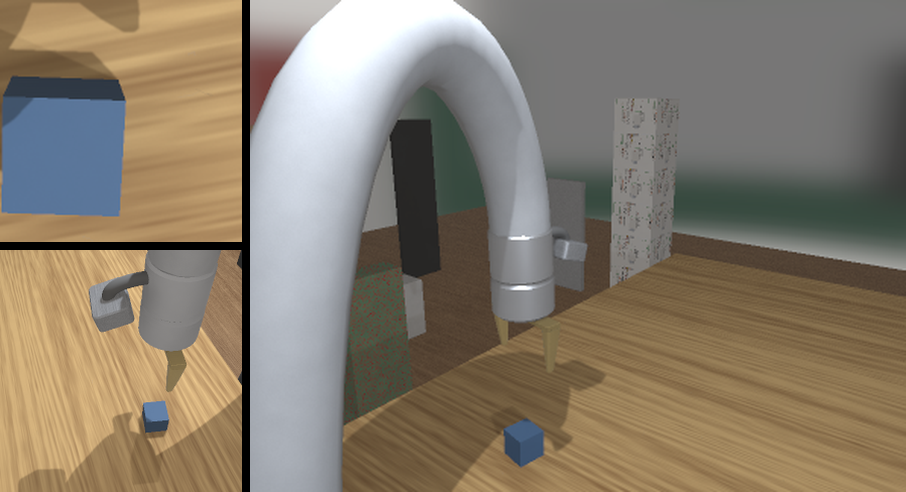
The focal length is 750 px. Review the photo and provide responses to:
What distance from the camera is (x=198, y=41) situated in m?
0.26

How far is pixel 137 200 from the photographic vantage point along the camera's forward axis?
0.27m

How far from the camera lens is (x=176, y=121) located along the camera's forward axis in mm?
266

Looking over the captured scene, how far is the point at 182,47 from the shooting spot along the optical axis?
0.855 feet
